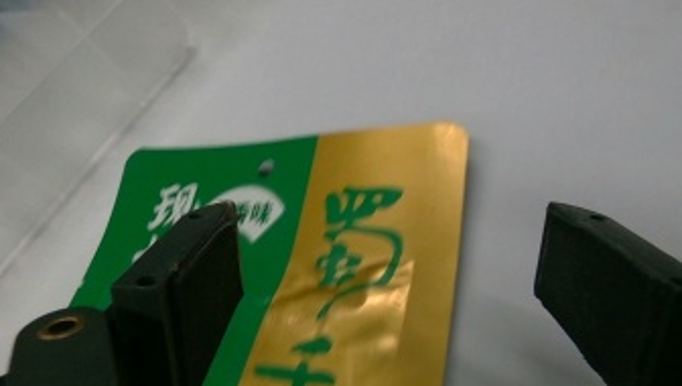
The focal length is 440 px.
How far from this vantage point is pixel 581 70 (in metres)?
0.155

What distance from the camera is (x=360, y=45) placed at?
218 mm

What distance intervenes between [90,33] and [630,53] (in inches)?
9.93

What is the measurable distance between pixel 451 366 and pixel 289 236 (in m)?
0.070

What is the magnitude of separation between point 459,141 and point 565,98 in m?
0.040

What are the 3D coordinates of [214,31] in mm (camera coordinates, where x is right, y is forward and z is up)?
(-83, 296, 106)

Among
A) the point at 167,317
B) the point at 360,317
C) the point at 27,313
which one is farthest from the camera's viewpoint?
the point at 27,313

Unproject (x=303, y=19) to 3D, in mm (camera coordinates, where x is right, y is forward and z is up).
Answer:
(-21, 256, 98)

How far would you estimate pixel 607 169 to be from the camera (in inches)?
5.11

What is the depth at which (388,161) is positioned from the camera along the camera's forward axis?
154 mm

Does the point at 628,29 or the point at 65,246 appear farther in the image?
the point at 65,246

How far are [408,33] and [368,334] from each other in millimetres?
143

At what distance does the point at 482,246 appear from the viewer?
0.133m

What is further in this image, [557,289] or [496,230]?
[496,230]

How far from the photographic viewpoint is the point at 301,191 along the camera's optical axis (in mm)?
164

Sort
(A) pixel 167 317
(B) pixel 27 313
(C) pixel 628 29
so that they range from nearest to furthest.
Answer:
1. (A) pixel 167 317
2. (C) pixel 628 29
3. (B) pixel 27 313

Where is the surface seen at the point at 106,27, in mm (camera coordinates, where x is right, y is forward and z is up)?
(-127, 246, 90)

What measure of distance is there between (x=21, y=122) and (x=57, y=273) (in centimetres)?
7.8

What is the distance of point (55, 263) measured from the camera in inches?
8.84

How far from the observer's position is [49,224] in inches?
9.75

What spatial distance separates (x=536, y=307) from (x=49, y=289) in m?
0.218

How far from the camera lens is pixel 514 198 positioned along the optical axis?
0.137 metres

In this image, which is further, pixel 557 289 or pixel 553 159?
pixel 553 159
